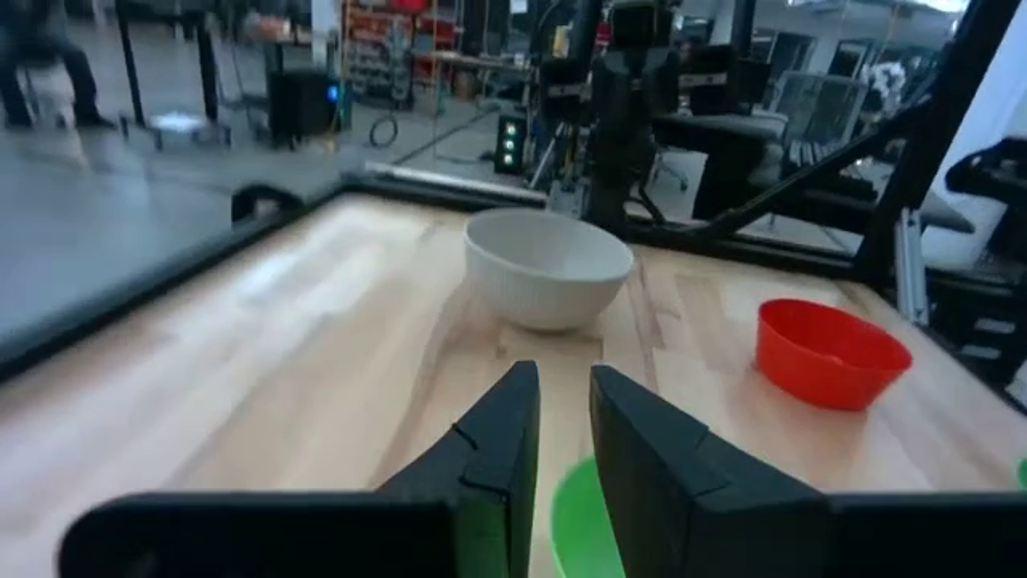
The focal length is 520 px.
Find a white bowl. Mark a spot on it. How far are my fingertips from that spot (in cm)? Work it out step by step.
Where the fingertips would meet: pixel (566, 385), depth ≈ 11.0 cm
White bowl: pixel (565, 283), depth ≈ 38.9 cm
Forward = object depth - fingertip depth = 38.9 - 11.0 = 27.9 cm
Right of the fingertips ≈ 2.5 cm
Down from the fingertips ≈ -2.7 cm
Distance = √(forward² + right² + down²) = √(27.9² + 2.5² + (-2.7)²) = 28.1 cm
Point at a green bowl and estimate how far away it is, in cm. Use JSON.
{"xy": [586, 556], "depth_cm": 25.3}
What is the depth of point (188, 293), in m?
0.431
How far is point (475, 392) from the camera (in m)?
0.368
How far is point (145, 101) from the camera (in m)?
3.752
